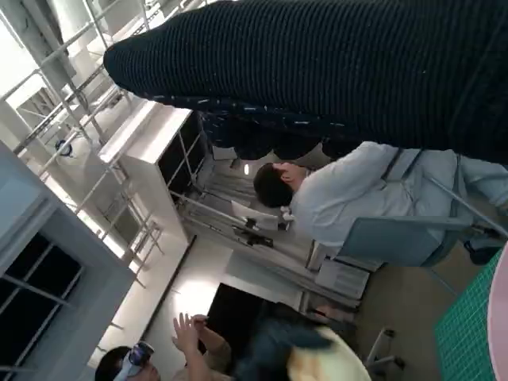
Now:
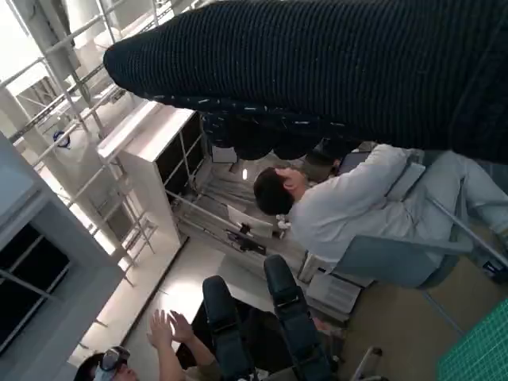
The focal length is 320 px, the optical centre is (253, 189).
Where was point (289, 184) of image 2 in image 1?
[286, 176]
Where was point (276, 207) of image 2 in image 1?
[277, 199]
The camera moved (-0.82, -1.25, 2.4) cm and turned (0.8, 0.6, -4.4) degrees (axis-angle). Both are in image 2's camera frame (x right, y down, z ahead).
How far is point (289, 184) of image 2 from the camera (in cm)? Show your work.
Same point in image 1: (286, 176)
Lens distortion: small
Corrected for the turn = (286, 176) rotated by (-0.8, -0.6, 4.4) degrees = (283, 183)
Disparity in x = 283 - 289 = -6 px, too small to triangulate
Depth ≈ 110.6 cm
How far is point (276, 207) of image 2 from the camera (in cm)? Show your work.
Same point in image 1: (277, 199)
Lens distortion: small
Corrected for the turn = (277, 199) rotated by (-0.8, -0.6, 4.4) degrees = (273, 205)
Disparity in x = 273 - 276 = -3 px, too small to triangulate
Depth ≈ 113.8 cm
